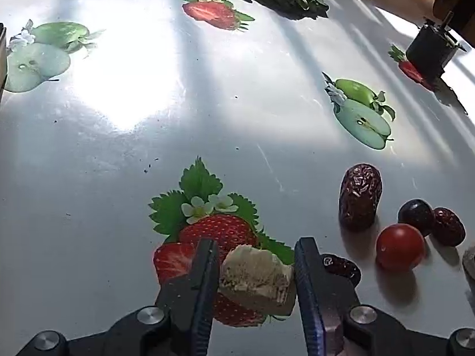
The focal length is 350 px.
If a sensor reports each object's distance from the lens in meters, which reading would be lower, the pale beige chunk or the dark plum?
the pale beige chunk
Swinging the camera right or left would put the dark plum closer to the centre of view. Which is it?
right
Starting from the middle of the photo, should the arm slide right or left to avoid the red date at x=447, y=226?
left
Which side edge of the image, left or right, would the dark plum reach if pushed sideways along the longest route out?
left
If pixel size alone were used to judge real size, would that method underestimate or overestimate the red date at x=447, y=226 relative to the pale beige chunk?
underestimate
Suppose a robot drags the large date at x=360, y=187 a little to the right. Relative to the image, is that away from the centre or toward the centre?
away from the centre
